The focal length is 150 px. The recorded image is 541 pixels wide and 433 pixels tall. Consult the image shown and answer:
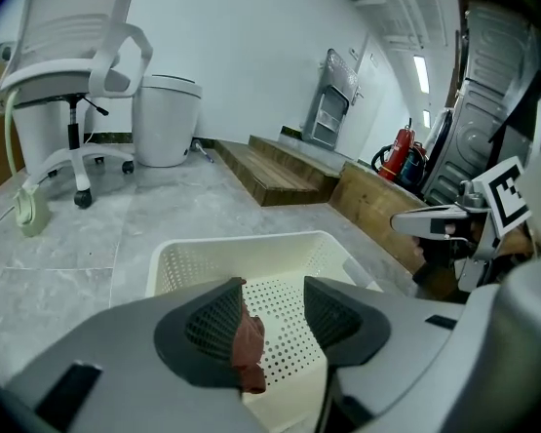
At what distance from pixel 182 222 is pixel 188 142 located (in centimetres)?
61.1

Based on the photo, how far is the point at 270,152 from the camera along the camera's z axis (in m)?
1.133

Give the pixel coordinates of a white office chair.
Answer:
(74, 60)

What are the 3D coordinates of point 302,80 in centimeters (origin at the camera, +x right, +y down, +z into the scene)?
(35.5, -149.3, 122.1)

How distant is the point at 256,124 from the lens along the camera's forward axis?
1341mm

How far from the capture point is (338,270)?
1.028 feet

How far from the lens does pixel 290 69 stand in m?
1.093

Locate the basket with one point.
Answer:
(240, 243)

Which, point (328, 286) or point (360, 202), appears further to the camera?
point (360, 202)

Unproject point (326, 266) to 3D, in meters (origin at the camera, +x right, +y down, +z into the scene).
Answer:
(0.135, 0.125, 0.342)

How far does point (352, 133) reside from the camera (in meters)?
2.130

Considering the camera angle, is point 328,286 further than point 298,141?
No

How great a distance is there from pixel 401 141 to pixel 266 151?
107.4 centimetres

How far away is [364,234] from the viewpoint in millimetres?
756

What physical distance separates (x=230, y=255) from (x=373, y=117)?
11.424 ft

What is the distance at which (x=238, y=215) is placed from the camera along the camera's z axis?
0.561 meters

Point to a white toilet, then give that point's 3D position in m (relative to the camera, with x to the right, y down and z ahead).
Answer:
(168, 119), at (-0.490, -0.453, 0.531)

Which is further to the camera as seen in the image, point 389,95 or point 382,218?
point 389,95

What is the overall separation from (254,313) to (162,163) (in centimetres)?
84.4

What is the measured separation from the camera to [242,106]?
45.55 inches
